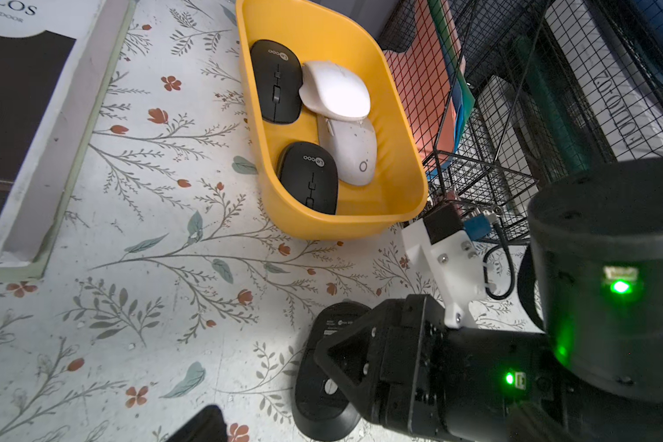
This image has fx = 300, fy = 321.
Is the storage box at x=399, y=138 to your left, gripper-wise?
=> No.
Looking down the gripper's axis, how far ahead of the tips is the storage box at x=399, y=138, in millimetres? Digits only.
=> 270
